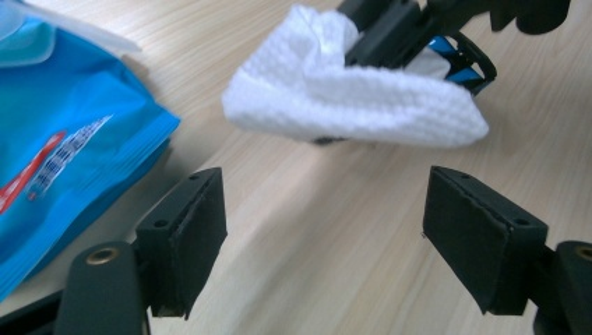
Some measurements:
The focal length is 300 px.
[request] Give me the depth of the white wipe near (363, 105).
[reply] Approx. 92 millimetres.
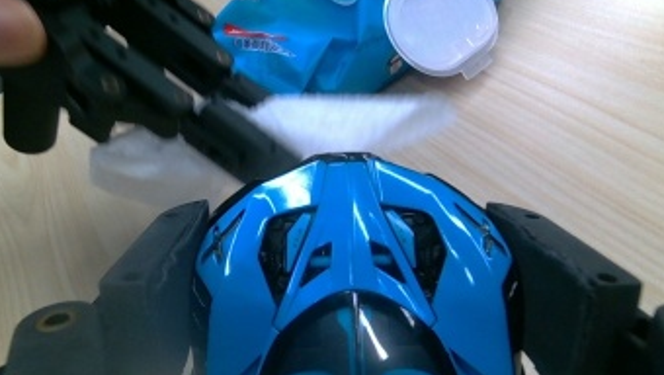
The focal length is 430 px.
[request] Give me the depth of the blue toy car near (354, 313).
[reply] Approx. 68 millimetres.
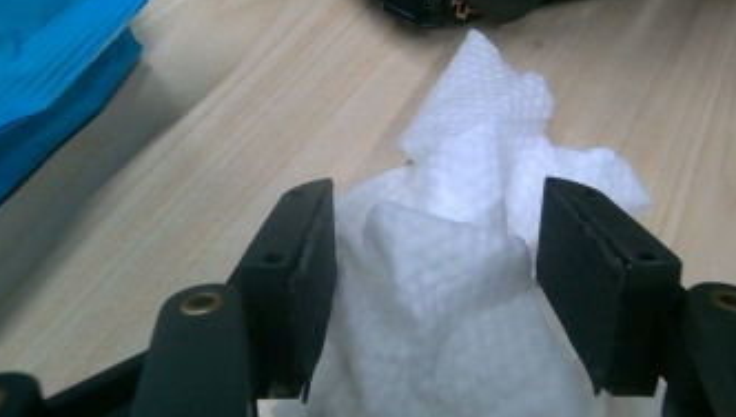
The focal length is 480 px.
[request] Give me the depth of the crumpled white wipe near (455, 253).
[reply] Approx. 83 millimetres.
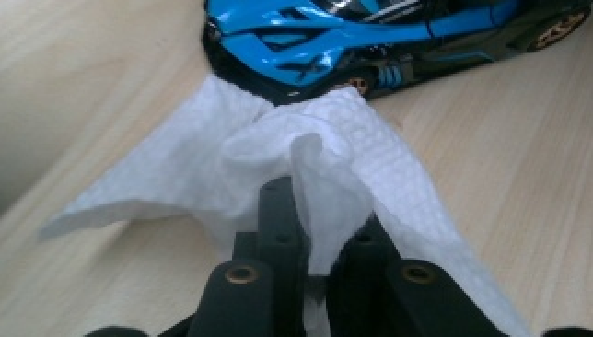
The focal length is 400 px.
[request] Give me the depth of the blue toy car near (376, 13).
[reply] Approx. 125 millimetres.
